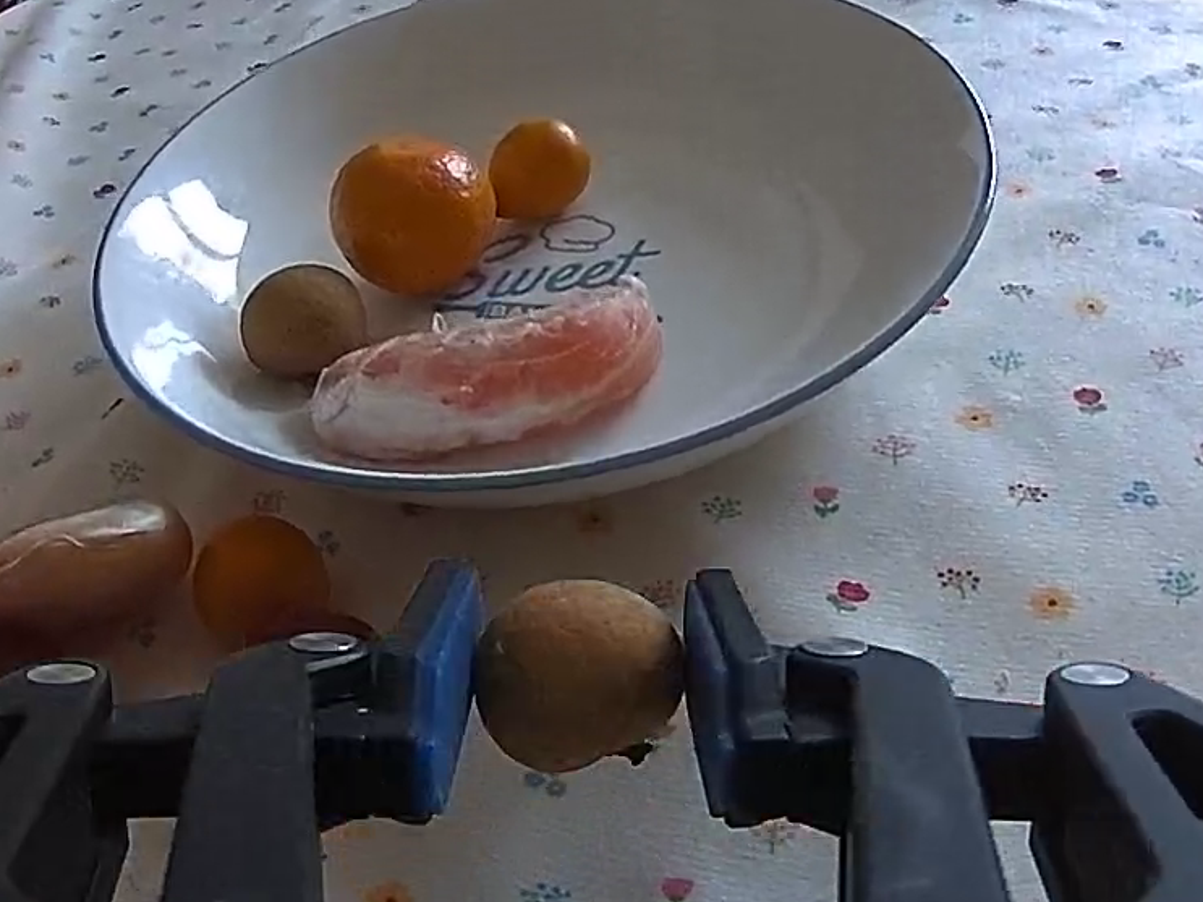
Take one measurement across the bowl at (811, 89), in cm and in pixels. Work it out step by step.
True size: about 19.7 cm
Edges: (101, 347), (986, 126)
Size in the image = sqrt((986 - 101)^2 + (347 - 126)^2) = 912 px
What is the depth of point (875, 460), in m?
0.24
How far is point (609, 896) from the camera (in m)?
0.17
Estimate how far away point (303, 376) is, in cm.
26.7
